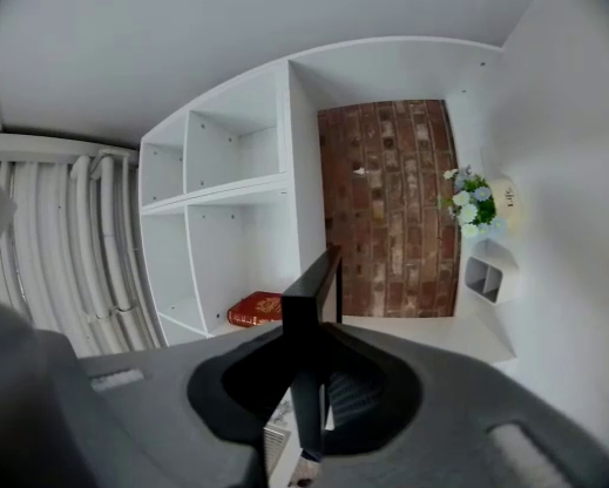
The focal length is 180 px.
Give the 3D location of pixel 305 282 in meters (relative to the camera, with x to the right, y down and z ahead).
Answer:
(0.001, 0.022, 0.101)

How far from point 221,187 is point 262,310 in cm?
39.8

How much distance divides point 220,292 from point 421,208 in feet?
2.468

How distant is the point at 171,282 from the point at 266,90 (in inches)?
32.53

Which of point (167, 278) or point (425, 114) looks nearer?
point (425, 114)

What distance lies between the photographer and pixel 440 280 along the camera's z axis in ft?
1.809

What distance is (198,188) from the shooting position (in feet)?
1.584

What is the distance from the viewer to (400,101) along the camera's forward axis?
19.42 inches

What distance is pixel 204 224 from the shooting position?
0.516 metres

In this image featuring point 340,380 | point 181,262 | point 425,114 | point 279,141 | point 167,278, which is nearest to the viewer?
point 340,380

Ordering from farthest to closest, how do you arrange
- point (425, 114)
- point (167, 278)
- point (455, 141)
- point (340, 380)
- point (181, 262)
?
point (181, 262) → point (167, 278) → point (425, 114) → point (455, 141) → point (340, 380)

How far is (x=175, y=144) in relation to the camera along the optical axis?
0.609 meters

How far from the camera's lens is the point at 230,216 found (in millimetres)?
625

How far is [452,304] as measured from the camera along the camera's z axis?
1.790 feet

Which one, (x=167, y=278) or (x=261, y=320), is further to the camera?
(x=167, y=278)

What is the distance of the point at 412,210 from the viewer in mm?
552

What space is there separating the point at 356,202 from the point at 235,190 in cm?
40.9

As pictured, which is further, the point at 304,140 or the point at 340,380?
the point at 304,140

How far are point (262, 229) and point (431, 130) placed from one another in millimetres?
722

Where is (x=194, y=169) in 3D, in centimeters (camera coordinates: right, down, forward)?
(-33.4, -22.4, 46.3)

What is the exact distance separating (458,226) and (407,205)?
0.658 ft

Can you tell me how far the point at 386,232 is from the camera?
1.940 ft

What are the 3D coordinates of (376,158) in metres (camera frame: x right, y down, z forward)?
(0.252, -0.297, 0.562)
